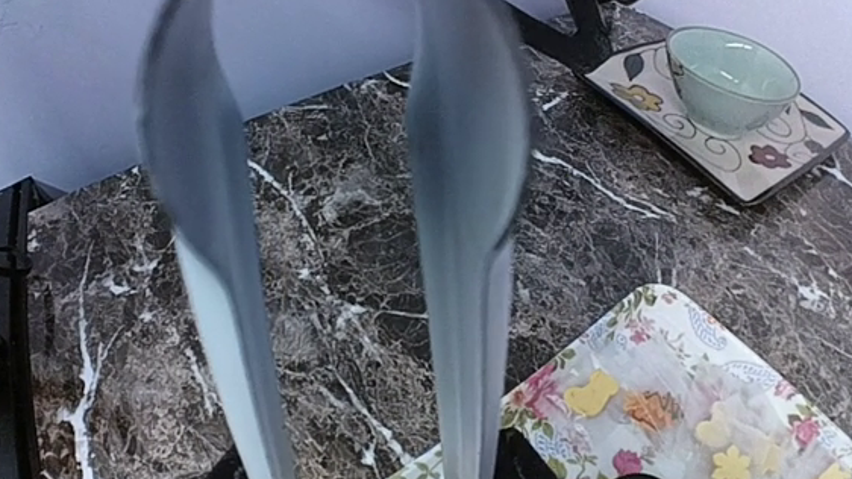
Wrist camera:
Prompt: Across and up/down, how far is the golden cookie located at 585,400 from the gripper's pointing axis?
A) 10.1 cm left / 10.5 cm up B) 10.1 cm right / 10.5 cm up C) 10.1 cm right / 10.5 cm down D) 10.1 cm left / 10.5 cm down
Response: C

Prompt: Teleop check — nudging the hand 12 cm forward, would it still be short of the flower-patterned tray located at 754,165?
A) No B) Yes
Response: B

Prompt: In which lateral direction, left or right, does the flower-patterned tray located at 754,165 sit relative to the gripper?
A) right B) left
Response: A

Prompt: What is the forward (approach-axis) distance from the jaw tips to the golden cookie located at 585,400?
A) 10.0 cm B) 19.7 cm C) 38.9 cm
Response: A

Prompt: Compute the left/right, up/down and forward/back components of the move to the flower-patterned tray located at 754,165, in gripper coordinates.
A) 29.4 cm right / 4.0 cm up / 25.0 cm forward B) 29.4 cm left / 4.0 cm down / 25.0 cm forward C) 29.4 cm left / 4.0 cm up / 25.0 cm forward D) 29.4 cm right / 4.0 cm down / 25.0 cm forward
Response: D

